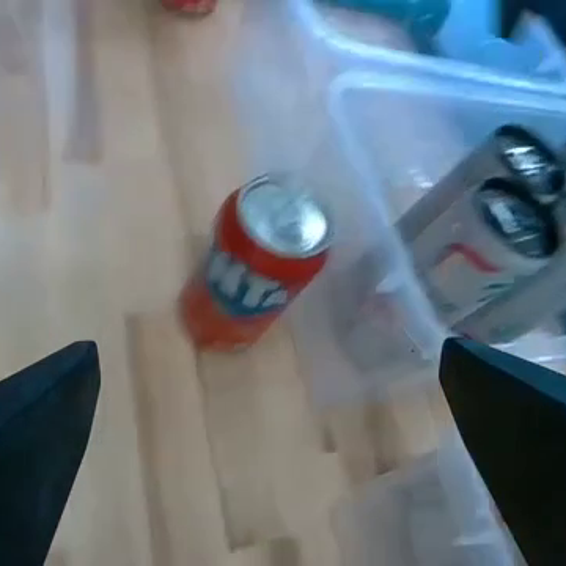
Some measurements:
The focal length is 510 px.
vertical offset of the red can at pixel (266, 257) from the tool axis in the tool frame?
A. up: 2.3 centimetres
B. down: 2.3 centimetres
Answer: B
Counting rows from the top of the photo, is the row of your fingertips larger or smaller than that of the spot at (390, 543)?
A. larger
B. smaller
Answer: B
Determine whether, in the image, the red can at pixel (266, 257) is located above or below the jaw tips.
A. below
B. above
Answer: B
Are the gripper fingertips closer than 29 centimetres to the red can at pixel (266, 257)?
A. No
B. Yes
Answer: B
